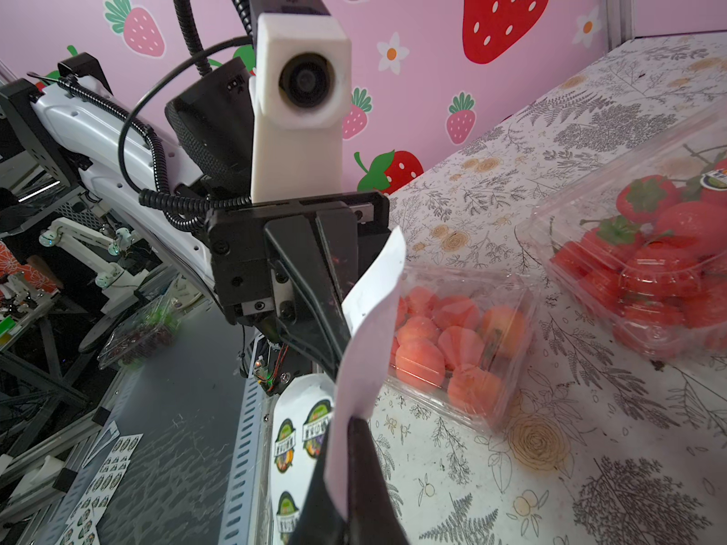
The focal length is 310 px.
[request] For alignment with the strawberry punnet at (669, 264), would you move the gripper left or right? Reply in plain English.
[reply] From the hand's current position, the strawberry punnet at (669, 264) is to the right.
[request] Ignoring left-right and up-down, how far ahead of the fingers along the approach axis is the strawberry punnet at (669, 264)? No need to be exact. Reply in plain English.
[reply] Along the gripper's pointing direction, the strawberry punnet at (669, 264) lies ahead of the fingertips by 0.13 meters.
